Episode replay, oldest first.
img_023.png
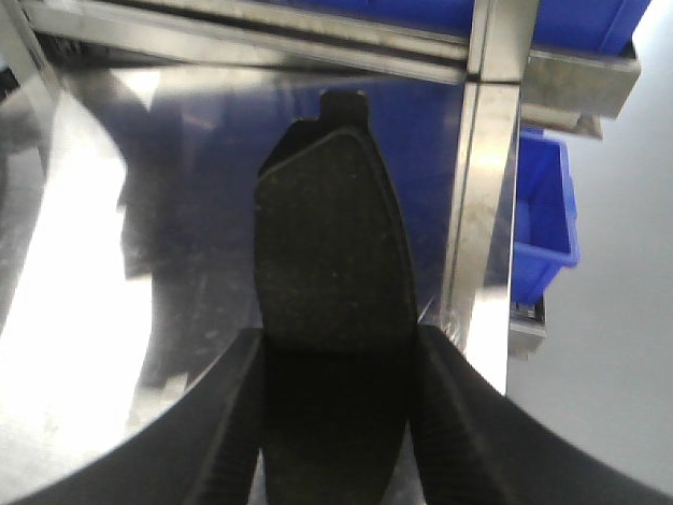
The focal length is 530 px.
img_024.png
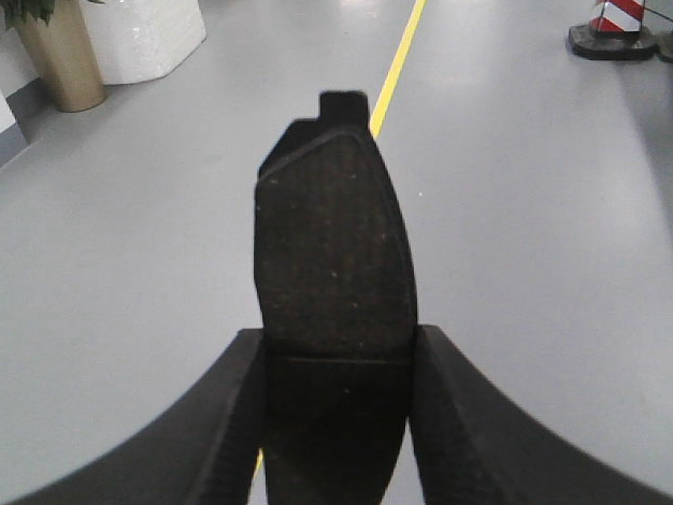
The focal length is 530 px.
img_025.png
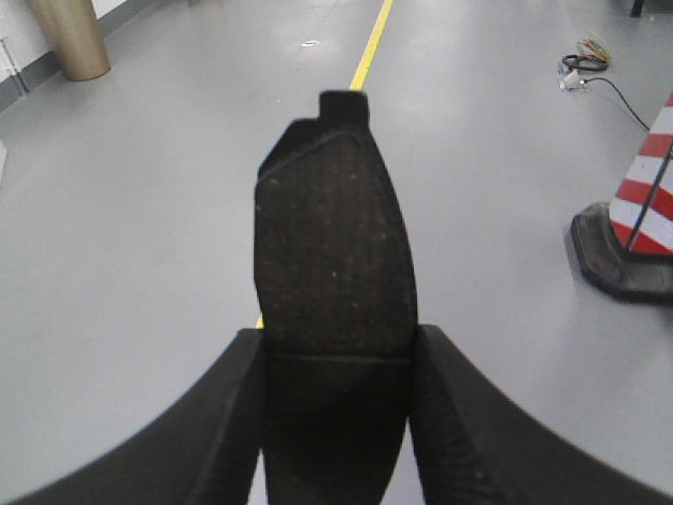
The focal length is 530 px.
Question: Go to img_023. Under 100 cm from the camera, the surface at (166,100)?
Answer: yes

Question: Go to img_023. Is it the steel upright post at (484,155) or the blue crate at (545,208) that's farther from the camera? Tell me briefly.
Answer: The blue crate is further.

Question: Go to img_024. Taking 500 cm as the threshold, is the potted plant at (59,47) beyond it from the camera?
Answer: no

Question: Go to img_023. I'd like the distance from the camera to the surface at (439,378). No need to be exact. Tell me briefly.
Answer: Roughly 9 cm from the viewpoint.

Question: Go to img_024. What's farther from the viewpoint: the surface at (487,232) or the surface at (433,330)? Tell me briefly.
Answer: The surface at (487,232) is further away.

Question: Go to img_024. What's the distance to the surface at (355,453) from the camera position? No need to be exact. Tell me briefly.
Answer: Looks like 14 cm.

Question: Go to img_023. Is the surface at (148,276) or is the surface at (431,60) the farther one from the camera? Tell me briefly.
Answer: Looks like the surface at (431,60).

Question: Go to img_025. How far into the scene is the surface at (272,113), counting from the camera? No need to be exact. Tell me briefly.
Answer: I'd estimate 238 cm.

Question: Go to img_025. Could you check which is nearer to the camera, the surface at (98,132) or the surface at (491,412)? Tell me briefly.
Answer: the surface at (491,412)

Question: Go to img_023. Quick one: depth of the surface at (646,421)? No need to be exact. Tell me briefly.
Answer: Roughly 110 cm.

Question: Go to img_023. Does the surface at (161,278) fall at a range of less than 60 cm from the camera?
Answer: yes

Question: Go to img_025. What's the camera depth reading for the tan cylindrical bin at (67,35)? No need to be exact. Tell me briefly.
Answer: I'd estimate 267 cm.

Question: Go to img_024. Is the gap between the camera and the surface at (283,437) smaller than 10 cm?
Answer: no

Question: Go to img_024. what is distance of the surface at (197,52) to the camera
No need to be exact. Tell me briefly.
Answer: Depth: 305 cm.

